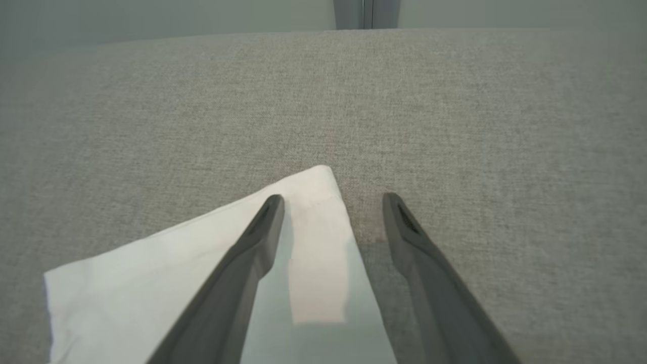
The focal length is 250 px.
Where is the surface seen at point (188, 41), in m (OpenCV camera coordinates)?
(-0.107, -0.110, 0.194)

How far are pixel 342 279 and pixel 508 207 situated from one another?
83mm

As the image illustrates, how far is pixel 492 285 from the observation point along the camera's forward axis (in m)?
0.10

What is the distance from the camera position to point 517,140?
12.7 cm

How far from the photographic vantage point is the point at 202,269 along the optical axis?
11.3 cm

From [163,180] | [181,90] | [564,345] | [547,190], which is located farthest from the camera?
[181,90]

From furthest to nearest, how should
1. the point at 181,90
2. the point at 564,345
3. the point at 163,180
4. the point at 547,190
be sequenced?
the point at 181,90 → the point at 163,180 → the point at 547,190 → the point at 564,345

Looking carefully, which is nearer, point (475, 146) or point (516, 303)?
point (516, 303)

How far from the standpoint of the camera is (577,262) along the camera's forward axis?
3.99 inches

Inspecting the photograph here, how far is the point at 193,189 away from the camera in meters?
0.13

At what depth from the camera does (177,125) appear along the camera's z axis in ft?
0.50

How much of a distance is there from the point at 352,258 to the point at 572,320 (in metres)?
0.09

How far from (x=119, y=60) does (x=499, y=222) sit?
0.28 meters

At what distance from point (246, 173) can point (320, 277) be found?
0.215 ft

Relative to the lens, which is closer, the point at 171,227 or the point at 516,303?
the point at 516,303

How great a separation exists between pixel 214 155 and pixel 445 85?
0.463 ft

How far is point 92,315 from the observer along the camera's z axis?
11.0 cm

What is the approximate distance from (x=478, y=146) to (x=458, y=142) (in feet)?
0.03

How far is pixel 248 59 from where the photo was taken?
175 mm

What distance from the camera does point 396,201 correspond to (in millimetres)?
98

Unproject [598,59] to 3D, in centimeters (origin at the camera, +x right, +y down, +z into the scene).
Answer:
(17.6, -7.7, 14.9)

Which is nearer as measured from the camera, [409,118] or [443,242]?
[443,242]

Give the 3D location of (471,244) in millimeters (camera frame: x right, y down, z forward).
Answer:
(65, 28, 108)
